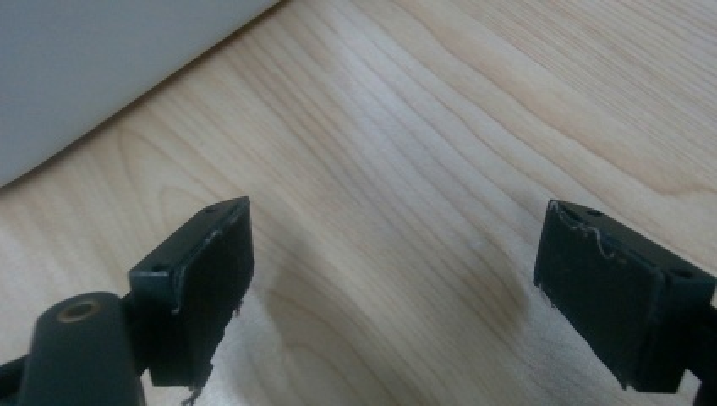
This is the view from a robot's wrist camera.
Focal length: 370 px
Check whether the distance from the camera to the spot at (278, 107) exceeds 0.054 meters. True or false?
true
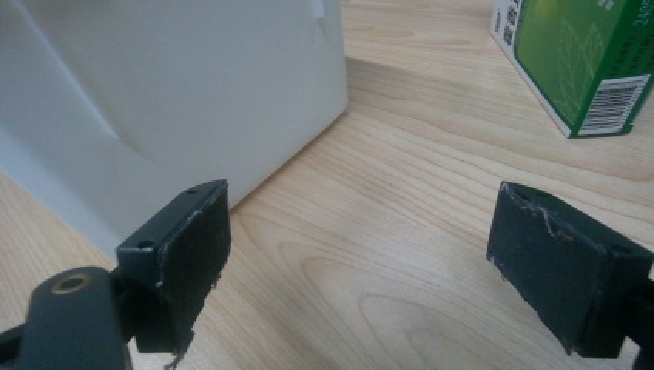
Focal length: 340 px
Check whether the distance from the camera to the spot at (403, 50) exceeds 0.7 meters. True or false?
false
